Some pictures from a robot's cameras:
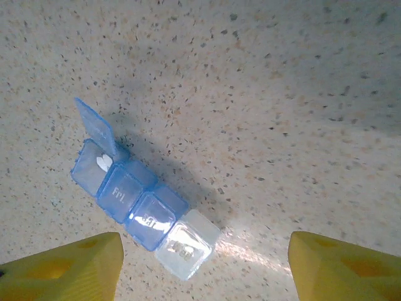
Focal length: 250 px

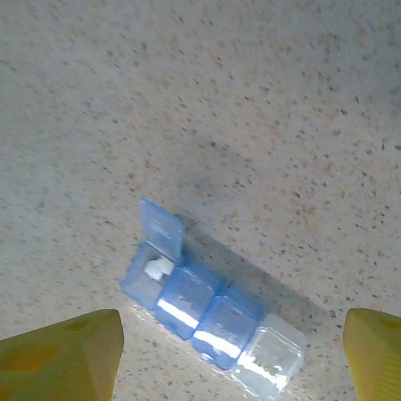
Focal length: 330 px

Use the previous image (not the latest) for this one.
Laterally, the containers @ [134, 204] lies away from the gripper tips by 4.6 cm left.
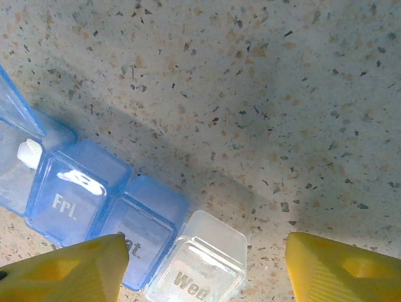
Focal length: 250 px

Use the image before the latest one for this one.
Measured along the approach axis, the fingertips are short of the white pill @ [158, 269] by 9.0 cm.
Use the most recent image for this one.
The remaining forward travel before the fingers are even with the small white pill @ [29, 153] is 2.7 cm.
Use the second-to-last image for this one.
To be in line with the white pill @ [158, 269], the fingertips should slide 4.3 cm left.
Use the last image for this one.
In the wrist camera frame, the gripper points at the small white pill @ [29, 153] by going up.
